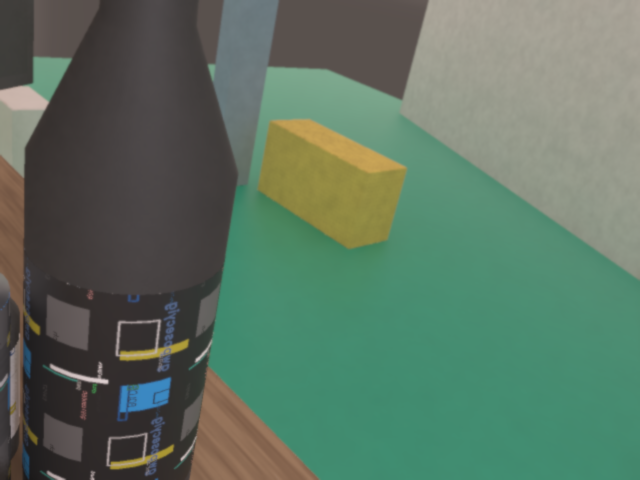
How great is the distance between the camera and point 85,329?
22.1 centimetres

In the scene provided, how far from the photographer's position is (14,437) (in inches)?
12.75

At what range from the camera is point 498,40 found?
402.0 centimetres

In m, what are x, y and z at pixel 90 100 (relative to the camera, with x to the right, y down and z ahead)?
(-0.073, -0.044, 0.199)

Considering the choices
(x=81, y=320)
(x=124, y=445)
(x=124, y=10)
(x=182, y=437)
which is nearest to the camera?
(x=124, y=10)

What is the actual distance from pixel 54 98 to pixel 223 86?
103.05 inches

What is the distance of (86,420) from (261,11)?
8.610 feet

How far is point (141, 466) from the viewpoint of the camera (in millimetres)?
255

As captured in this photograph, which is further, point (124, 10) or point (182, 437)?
point (182, 437)

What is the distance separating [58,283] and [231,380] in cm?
155.2

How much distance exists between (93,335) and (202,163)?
72 mm

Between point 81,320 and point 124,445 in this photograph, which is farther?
point 124,445

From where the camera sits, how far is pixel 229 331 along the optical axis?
191.9cm

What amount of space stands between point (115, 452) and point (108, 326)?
0.196ft

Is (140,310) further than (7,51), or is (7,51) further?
(7,51)

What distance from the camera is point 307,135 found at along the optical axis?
2.76 metres

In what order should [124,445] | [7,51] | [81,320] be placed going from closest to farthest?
[81,320] → [124,445] → [7,51]

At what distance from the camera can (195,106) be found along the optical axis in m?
0.21

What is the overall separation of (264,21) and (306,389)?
1653mm

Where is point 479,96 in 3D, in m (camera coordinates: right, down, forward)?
(1.066, -0.959, 4.187)

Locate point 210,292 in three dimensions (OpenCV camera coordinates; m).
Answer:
(-0.042, 0.020, 0.242)

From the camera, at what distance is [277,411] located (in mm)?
1642

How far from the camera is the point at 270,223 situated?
8.831 feet
